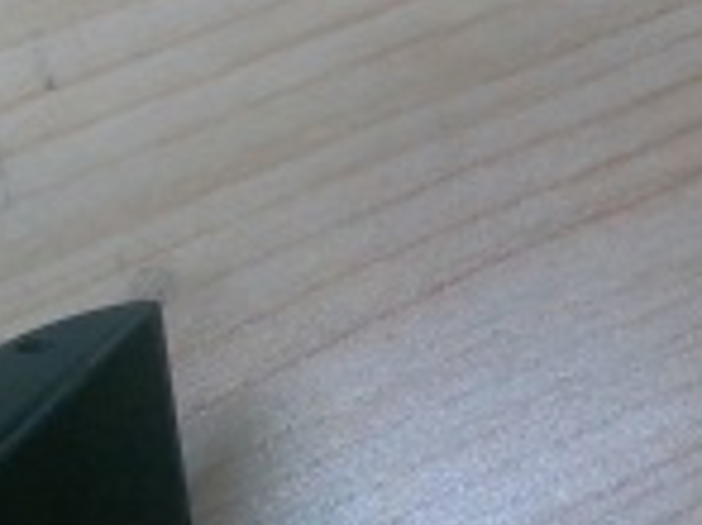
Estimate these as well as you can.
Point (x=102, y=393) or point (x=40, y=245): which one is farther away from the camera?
point (x=40, y=245)
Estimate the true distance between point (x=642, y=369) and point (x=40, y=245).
approximately 6.6cm
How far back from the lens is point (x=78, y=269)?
approximately 11.8cm
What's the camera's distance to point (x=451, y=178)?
approximately 11.5cm
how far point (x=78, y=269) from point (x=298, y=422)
approximately 3.0cm
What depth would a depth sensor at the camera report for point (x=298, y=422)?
approximately 10.6cm
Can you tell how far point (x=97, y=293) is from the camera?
approximately 11.7cm
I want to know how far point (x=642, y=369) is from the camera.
approximately 10.1cm
